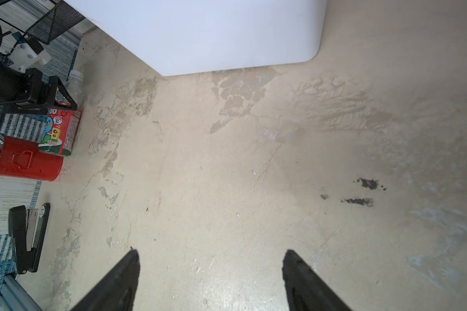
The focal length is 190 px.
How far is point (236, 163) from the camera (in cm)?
24.8
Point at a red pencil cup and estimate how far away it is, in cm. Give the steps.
Location: (23, 161)
Opposite edges: (25, 177), (29, 141)
Size in the image = sqrt((29 - 25)^2 + (177 - 141)^2) = 36 px
Actual size: about 8.3 cm
Depth = focal length * actual size / size in the image = 190 * 8.3 / 36 = 43.8 cm
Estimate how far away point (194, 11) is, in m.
0.192
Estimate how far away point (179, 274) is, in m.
0.256
